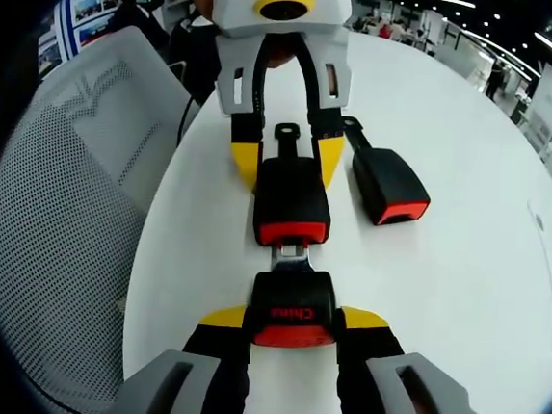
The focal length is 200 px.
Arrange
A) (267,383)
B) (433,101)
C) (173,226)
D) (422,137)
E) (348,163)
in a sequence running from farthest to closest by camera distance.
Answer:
(433,101), (422,137), (348,163), (173,226), (267,383)

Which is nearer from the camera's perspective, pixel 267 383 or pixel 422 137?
pixel 267 383

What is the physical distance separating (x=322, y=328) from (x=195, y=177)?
180mm

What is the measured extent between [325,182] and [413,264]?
0.105 m

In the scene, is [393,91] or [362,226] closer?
[362,226]

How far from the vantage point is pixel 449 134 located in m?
0.242

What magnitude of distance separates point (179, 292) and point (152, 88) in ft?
0.877

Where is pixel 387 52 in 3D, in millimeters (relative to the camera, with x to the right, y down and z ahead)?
(457, -658, 580)

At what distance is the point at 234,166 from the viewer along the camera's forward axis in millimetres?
206

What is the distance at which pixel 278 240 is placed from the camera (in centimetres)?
14.3

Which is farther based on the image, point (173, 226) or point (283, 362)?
point (173, 226)

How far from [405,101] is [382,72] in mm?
174

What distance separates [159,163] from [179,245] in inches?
5.37

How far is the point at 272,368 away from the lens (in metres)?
0.105

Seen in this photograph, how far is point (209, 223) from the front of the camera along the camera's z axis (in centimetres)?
16.9

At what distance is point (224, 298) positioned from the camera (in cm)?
13.4

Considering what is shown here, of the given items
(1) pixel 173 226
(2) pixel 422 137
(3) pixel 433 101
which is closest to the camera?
(1) pixel 173 226

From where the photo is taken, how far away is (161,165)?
0.770 ft

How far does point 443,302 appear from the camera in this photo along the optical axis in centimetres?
11.4

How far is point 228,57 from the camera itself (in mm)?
116

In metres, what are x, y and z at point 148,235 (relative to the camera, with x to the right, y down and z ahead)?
(-0.121, 0.026, 0.166)

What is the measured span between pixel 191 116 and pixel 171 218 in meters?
0.184

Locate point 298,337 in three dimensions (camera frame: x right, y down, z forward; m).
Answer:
(0.011, 0.072, 0.096)
